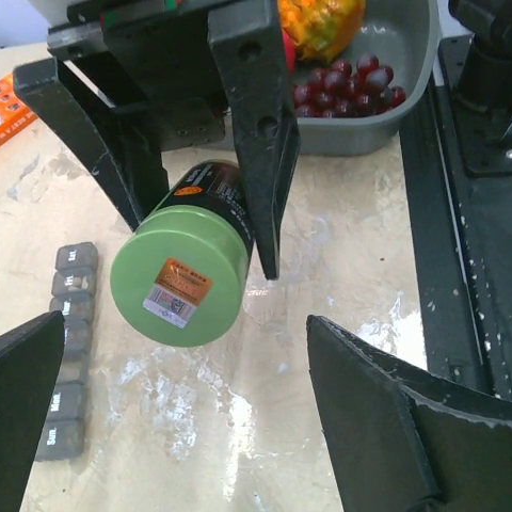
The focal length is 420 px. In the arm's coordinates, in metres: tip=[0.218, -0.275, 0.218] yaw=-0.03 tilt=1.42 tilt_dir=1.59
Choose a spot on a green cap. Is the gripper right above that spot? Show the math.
Green cap: at (177, 274)
Spot straight below the gripper: (193, 340)
Gap right in the picture ≈ 0.000 m
Gap up in the picture ≈ 0.017 m
Picture right, in the arm's axes = (cos(yaw), sin(yaw)) = (cos(-0.03), sin(-0.03)) = (1.000, -0.030)
Picture up, in the arm's axes = (-sin(yaw), cos(yaw)) = (0.030, 1.000)
Move = gap right × picture right + gap up × picture up = 0.000 × (1.000, -0.030) + 0.017 × (0.030, 1.000) = (0.001, 0.017) m
Target = tip + move = (0.218, -0.275) + (0.001, 0.017) = (0.219, -0.258) m
Length of the move = √(0.001² + 0.017²) = 0.017 m
Lined up (within 0.02 m)? 0.017 < 0.02, so yes
